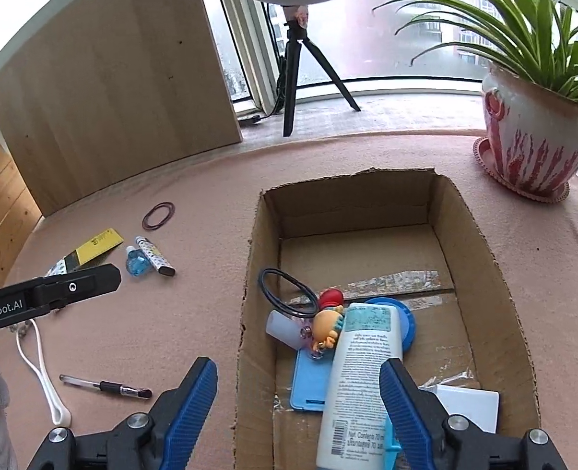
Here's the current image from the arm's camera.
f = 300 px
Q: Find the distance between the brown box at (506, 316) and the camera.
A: 14.5 centimetres
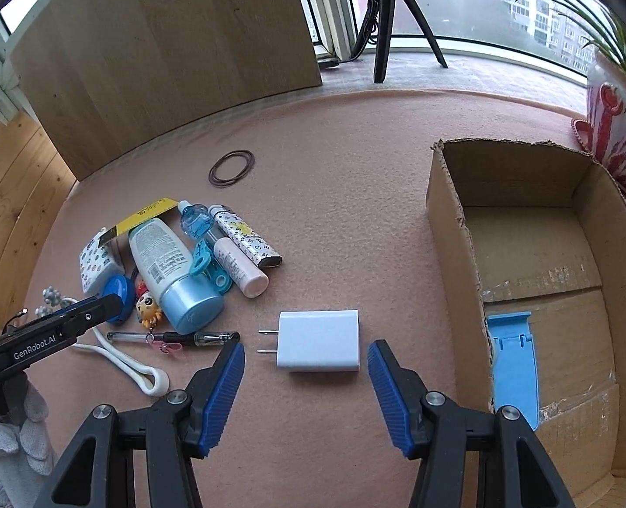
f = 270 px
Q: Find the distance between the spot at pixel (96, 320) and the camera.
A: 14.6 centimetres
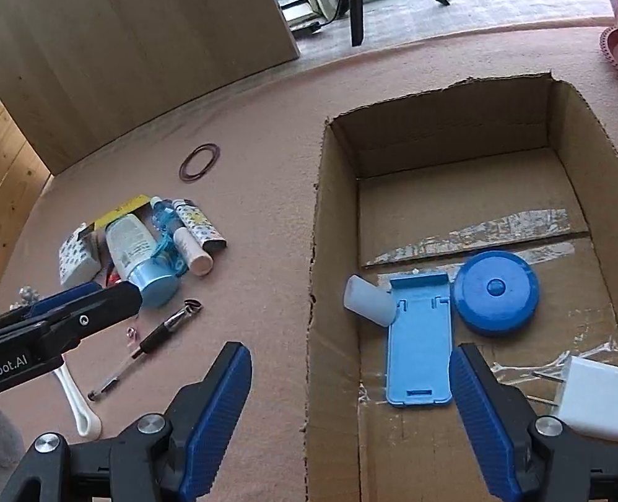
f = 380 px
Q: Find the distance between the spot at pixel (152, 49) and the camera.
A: 45.2 centimetres
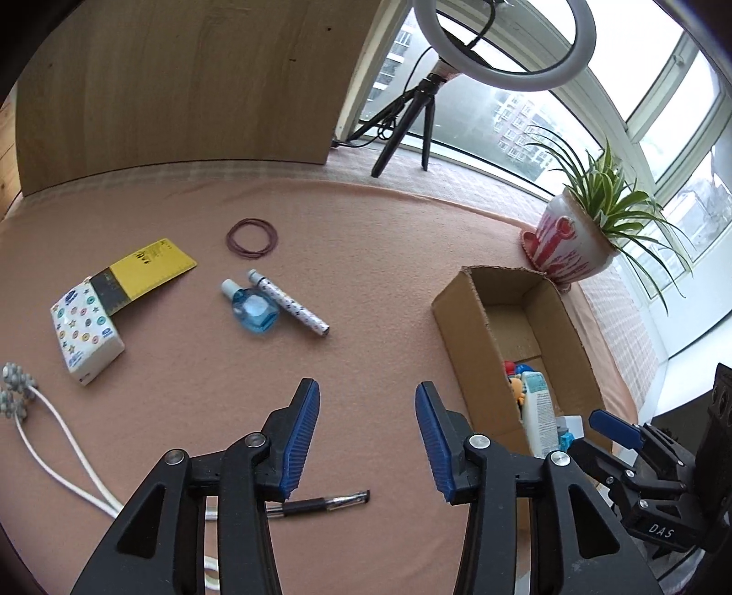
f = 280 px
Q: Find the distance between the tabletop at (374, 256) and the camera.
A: 30.4 centimetres
